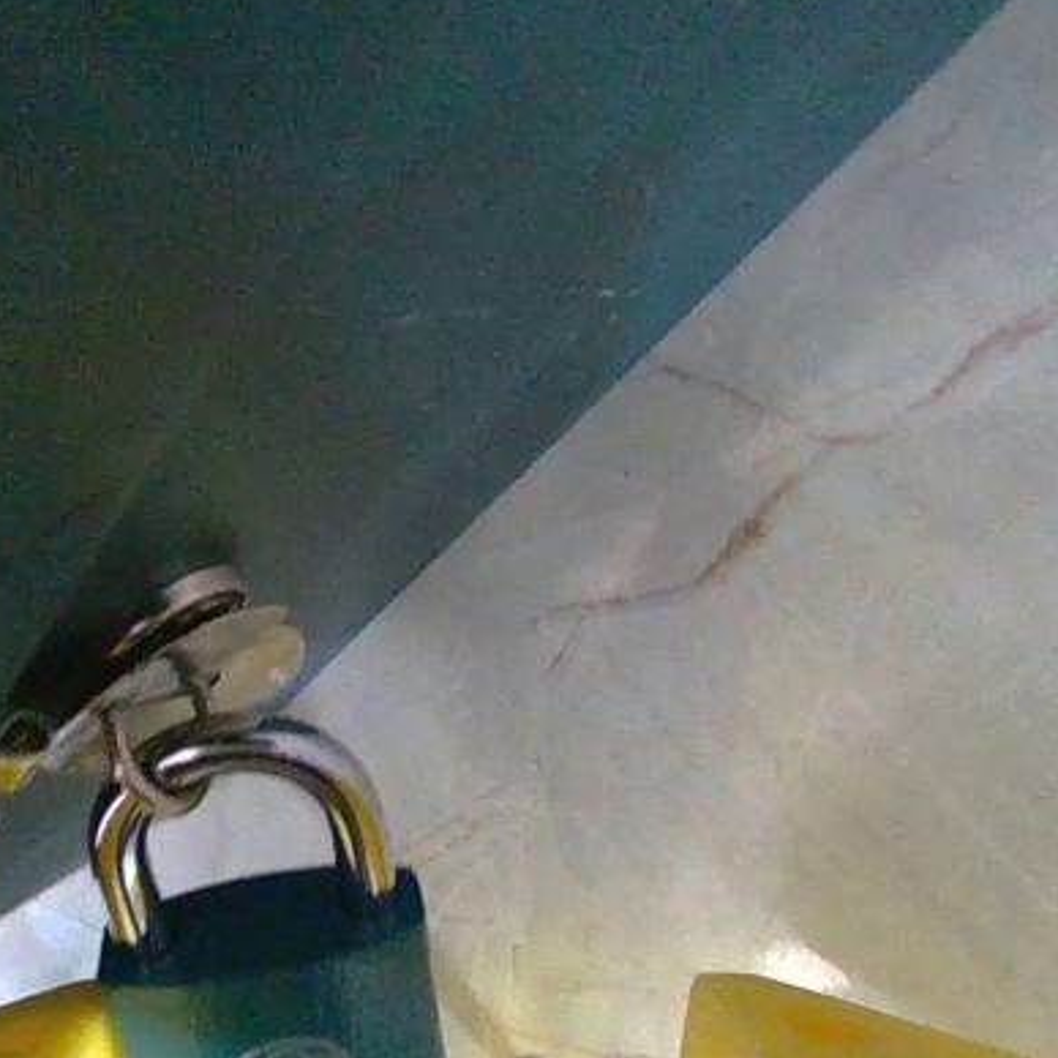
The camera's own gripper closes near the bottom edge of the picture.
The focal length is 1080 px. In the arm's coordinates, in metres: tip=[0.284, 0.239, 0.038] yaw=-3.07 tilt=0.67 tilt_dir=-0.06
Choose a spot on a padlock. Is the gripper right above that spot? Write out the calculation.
Padlock: pixel (265, 1032)
Going straight down, the gripper lands at: (410, 1032)
Offset right in the picture ≈ -0.003 m
Offset up in the picture ≈ 0.007 m
Picture right, in the arm's axes = (cos(yaw), sin(yaw)) = (cos(-3.07), sin(-3.07)) = (-0.997, -0.072)
Picture up, in the arm's axes = (-sin(yaw), cos(yaw)) = (0.072, -0.997)
Move = offset right * picture right + offset up * picture up = -0.003 * (-0.997, -0.072) + 0.007 * (0.072, -0.997) = (0.003, -0.007) m
Goal = tip + move = (0.284, 0.239) + (0.003, -0.007) = (0.287, 0.232) m
Distance to move = sqrt(0.003^2 + (-0.007)^2) = 0.008 m
Lined up (within 0.02 m)? 0.008 < 0.02, so yes
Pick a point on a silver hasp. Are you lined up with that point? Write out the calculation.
Silver hasp: pixel (173, 644)
Going straight down, the gripper lands at: (410, 1032)
Offset right in the picture ≈ -0.008 m
Offset up in the picture ≈ 0.039 m
Picture right, in the arm's axes = (cos(yaw), sin(yaw)) = (cos(-3.07), sin(-3.07)) = (-0.997, -0.072)
Picture up, in the arm's axes = (-sin(yaw), cos(yaw)) = (0.072, -0.997)
Move = offset right * picture right + offset up * picture up = -0.008 * (-0.997, -0.072) + 0.039 * (0.072, -0.997) = (0.011, -0.038) m
Goal = tip + move = (0.284, 0.239) + (0.011, -0.038) = (0.295, 0.201) m
Distance to move = sqrt(0.011^2 + (-0.038)^2) = 0.040 m
Lined up (within 0.02 m)? 0.040 >= 0.02, so no
